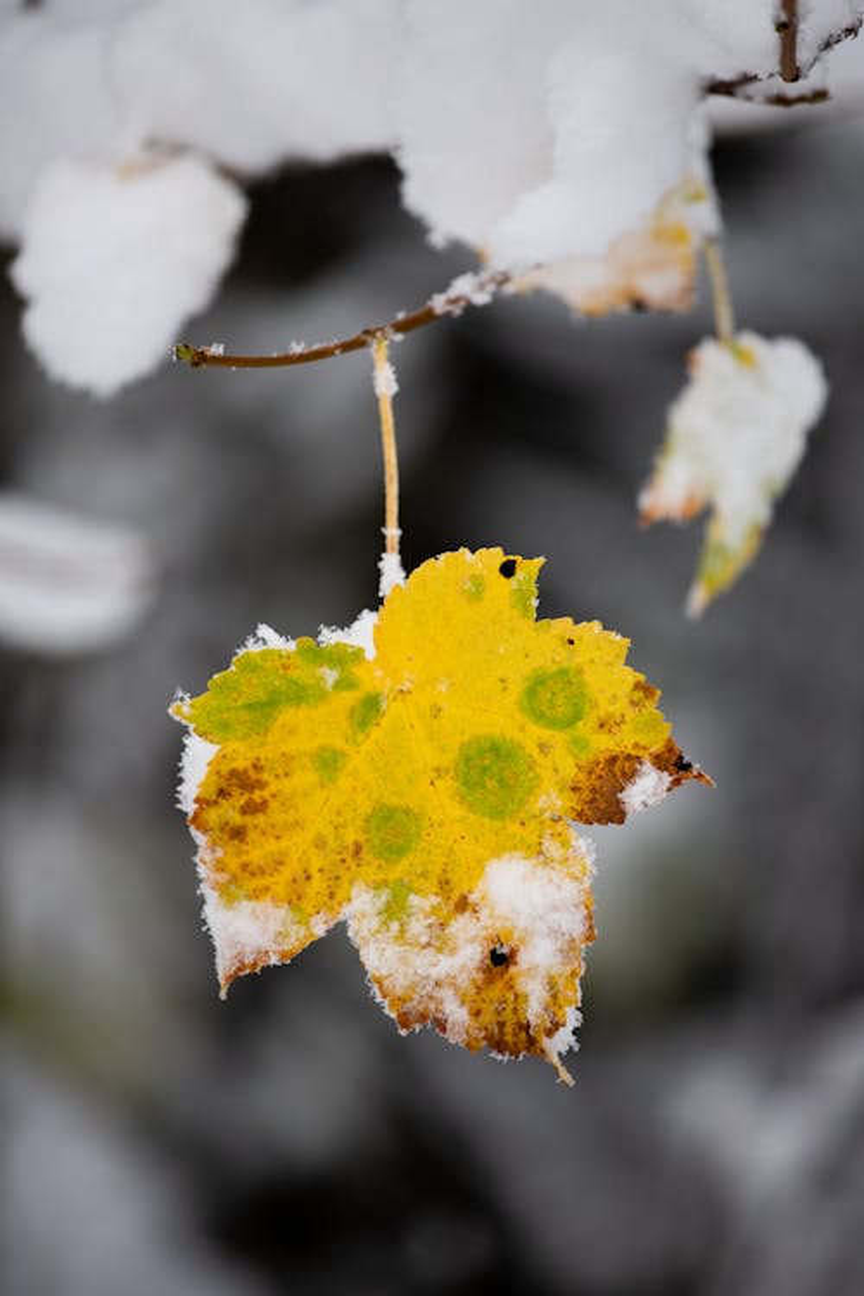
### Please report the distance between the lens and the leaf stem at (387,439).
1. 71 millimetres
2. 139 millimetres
2. 139 millimetres

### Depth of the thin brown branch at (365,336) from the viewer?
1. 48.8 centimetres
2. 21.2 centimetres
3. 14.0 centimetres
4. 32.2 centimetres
3. 14.0 centimetres

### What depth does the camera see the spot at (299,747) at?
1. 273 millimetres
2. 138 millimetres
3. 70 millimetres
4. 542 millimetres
2. 138 millimetres

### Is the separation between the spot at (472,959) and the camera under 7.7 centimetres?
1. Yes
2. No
2. No

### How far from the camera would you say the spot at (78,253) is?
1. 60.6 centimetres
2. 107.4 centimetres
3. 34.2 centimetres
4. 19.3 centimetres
4. 19.3 centimetres

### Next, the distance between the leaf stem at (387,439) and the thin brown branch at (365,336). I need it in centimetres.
1.2 centimetres

